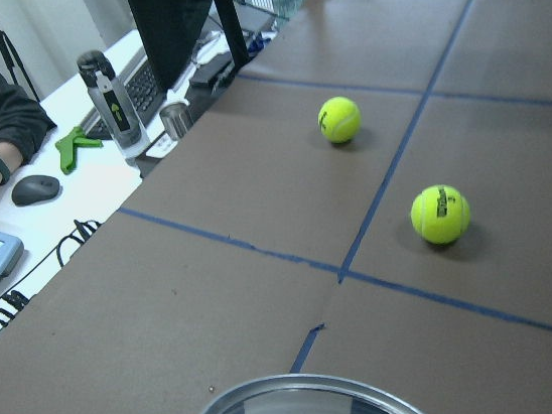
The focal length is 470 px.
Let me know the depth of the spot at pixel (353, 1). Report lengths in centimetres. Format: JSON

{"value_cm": 114.8}

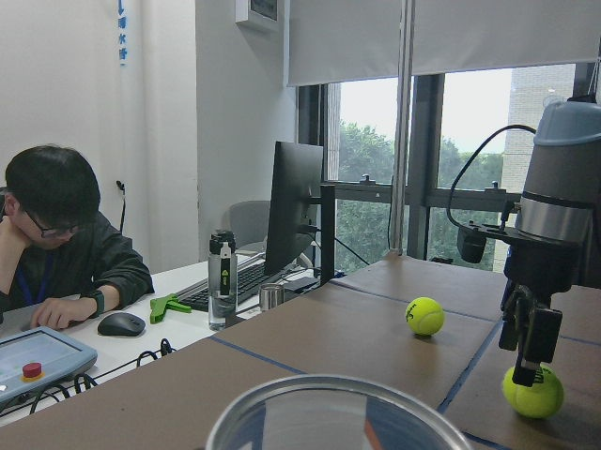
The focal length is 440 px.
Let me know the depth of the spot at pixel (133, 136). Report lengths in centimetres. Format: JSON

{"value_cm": 247.2}

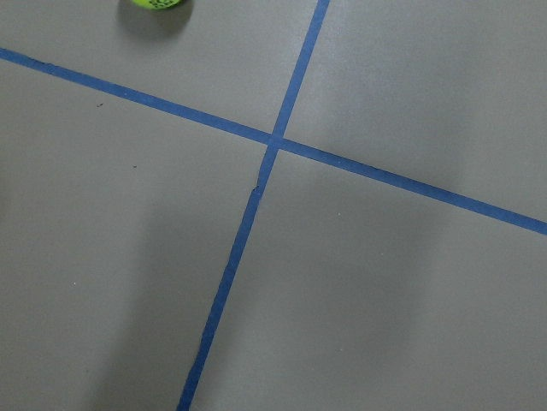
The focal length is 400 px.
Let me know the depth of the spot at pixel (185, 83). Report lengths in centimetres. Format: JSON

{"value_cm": 35.3}

